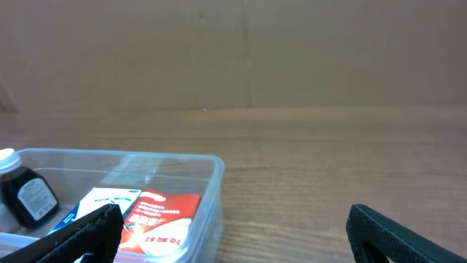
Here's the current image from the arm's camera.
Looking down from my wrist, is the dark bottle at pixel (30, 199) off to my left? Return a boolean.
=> true
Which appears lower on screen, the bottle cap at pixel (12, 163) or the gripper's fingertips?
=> the gripper's fingertips
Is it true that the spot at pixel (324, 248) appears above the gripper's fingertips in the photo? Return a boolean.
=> false
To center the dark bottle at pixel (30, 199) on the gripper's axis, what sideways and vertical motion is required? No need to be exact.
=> 28 cm left; 15 cm down
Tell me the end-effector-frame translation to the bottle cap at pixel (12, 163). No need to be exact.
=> 29 cm left; 9 cm down; 19 cm forward
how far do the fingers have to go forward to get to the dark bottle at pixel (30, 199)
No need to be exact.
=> 18 cm
